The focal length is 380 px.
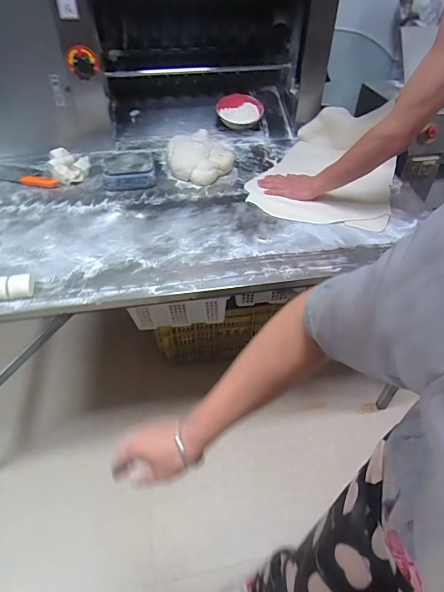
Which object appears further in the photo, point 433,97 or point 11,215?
point 11,215

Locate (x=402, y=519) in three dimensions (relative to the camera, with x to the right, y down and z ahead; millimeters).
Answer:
(173, 214, 367)

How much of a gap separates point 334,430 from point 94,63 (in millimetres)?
1444

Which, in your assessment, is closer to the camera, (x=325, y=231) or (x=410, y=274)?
(x=410, y=274)

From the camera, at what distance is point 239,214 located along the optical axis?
3.433 ft

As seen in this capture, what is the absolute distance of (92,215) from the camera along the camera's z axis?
1.068 metres

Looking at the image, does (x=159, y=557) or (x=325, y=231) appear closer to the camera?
(x=325, y=231)

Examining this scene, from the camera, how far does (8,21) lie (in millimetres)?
1118

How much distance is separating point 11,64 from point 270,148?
2.846 feet

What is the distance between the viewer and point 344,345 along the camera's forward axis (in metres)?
0.344

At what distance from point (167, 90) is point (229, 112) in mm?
251

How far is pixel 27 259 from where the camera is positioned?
0.927 m

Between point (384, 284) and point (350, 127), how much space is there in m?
1.195

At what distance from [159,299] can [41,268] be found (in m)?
0.310

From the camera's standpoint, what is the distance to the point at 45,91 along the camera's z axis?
1.239 meters

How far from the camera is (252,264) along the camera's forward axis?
2.981ft

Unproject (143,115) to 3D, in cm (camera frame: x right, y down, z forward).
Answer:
(-30.2, -69.3, 147.2)

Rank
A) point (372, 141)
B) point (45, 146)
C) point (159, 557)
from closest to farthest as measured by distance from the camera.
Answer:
point (372, 141), point (159, 557), point (45, 146)

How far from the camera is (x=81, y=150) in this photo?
4.463ft

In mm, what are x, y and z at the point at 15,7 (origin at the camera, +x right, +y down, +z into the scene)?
(-599, -835, 1109)

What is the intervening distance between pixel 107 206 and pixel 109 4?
2.114ft

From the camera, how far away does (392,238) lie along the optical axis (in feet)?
3.209

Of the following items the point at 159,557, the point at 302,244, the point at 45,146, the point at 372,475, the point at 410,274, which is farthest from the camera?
the point at 45,146
